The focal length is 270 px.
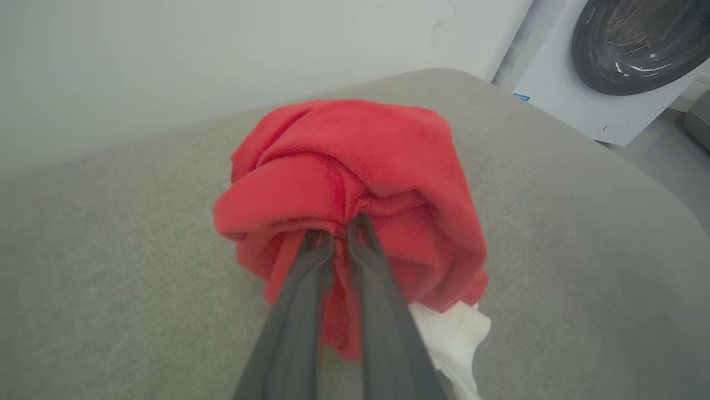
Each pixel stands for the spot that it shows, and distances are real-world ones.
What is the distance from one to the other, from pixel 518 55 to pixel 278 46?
1.048 m

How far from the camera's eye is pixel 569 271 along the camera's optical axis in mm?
233

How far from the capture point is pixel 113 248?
18.8 centimetres

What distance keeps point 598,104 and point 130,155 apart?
1634mm

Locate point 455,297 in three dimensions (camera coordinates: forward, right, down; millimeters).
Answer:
(138, 52, 54)

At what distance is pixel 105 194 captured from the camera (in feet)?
0.727

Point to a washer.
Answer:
(599, 67)

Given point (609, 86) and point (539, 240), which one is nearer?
point (539, 240)

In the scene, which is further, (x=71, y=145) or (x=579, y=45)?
(x=579, y=45)

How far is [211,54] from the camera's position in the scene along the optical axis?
40.8 cm

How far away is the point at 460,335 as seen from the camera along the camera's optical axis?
0.156 meters

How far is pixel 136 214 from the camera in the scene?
0.209 meters

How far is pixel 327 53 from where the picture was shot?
0.534 metres

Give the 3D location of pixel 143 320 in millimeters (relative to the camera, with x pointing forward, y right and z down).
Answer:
(159, -126, 78)

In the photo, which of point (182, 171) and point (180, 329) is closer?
point (180, 329)

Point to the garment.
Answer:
(355, 160)

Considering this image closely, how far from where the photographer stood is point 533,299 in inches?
8.21

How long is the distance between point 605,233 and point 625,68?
4.051 feet

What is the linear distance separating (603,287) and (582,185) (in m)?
0.143
